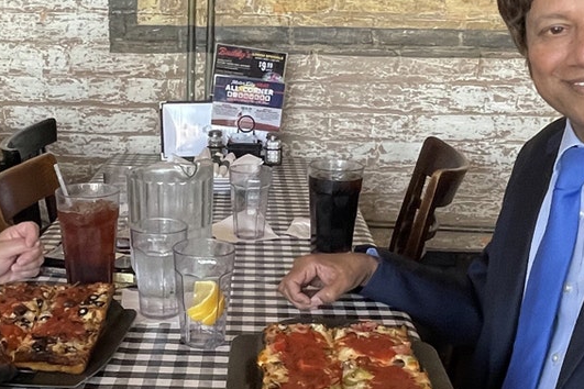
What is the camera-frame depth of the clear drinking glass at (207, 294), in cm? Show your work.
Edge pixels: (205, 238), (196, 349)
Physical size across the view ≈ 17.9 cm
Size in the image = √((205 - 196)² + (349 - 238)²) = 111 px
Focal length ≈ 780 px
Distance = focal length × physical size / size in the image = 780 × 17.9 / 111 = 125.8 cm
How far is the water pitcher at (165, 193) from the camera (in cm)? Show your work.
Edge pixels: (128, 198), (212, 198)
Physical size across the view ≈ 19.9 cm
Size in the image = 212 - 128 = 84 px
Distance = focal length × physical size / size in the image = 780 × 19.9 / 84 = 184.8 cm
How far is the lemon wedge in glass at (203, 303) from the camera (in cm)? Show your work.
Edge pixels: (207, 280), (207, 326)
Physical size across the view ≈ 7.4 cm
Size in the image = 326 - 280 = 46 px
Distance = focal length × physical size / size in the image = 780 × 7.4 / 46 = 125.5 cm
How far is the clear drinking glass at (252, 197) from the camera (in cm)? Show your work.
Edge pixels: (249, 164), (252, 240)
Physical size across the view ≈ 19.2 cm
Size in the image = √((252 - 249)² + (240 - 164)²) = 76 px
Distance = focal length × physical size / size in the image = 780 × 19.2 / 76 = 197.1 cm
